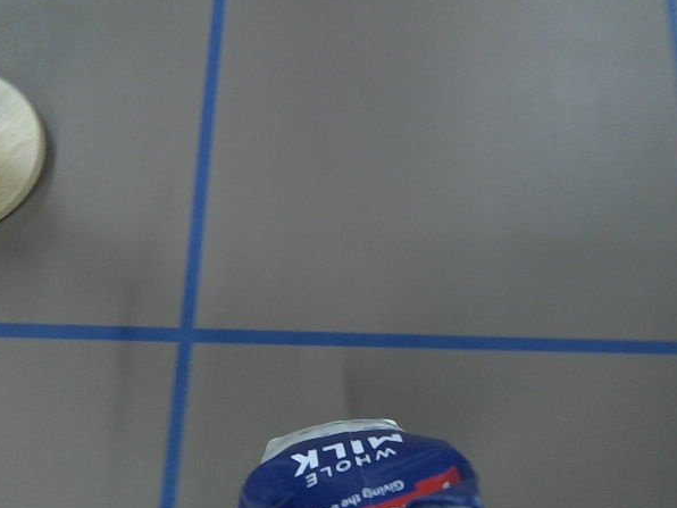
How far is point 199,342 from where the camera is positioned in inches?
14.26

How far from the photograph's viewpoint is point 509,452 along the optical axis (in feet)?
1.233

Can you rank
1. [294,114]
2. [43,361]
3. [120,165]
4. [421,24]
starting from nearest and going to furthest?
[43,361] → [120,165] → [294,114] → [421,24]

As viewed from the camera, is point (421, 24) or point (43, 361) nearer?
point (43, 361)

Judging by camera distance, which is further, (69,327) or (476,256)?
(476,256)

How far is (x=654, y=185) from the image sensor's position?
0.426 metres

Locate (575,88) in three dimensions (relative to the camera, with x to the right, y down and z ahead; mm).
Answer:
(191, -134, 432)

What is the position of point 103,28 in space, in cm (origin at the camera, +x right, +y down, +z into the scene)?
(-17.5, -16.8, 39.4)

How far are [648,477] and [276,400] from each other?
0.911 ft

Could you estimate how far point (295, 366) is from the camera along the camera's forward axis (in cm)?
36.6

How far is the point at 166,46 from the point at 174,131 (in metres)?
0.068

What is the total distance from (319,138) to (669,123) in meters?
0.289

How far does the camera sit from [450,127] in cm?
41.4

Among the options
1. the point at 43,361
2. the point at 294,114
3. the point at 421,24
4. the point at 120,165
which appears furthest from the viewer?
the point at 421,24

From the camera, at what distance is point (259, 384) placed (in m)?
0.361

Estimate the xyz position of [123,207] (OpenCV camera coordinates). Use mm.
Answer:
(-152, -33, 372)

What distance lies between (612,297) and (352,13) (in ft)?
0.985

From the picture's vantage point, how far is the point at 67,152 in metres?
0.374

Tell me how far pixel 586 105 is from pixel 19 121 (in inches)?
16.92

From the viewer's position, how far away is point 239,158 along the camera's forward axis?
0.389 meters

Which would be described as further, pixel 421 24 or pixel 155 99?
pixel 421 24

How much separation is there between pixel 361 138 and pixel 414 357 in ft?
0.553

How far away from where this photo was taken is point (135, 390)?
1.152ft
